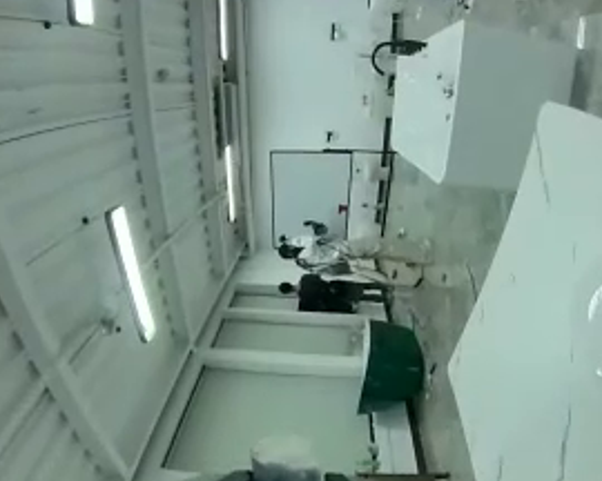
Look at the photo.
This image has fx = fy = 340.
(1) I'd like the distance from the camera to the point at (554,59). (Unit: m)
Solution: Maybe 1.36 m.
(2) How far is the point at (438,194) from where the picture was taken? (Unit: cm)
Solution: The point at (438,194) sits about 344 cm away.
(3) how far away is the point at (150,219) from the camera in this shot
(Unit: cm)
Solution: I'd estimate 355 cm.
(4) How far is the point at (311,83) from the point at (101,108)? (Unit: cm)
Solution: approx 353 cm
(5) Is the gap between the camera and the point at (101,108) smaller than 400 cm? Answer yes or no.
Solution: yes
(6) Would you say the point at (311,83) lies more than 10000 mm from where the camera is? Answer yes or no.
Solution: no
